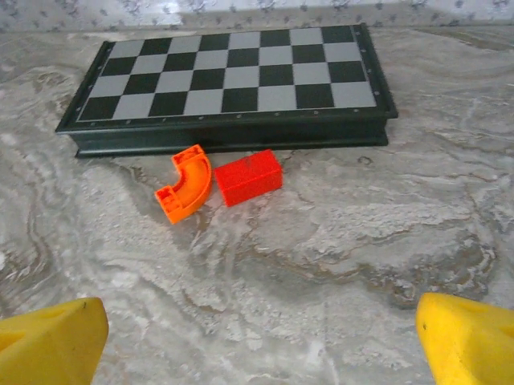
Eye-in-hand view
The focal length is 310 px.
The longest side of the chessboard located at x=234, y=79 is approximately 35.3 centimeters.
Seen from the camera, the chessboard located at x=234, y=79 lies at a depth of 35.8 centimeters.
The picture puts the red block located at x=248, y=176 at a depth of 29.3 centimeters.
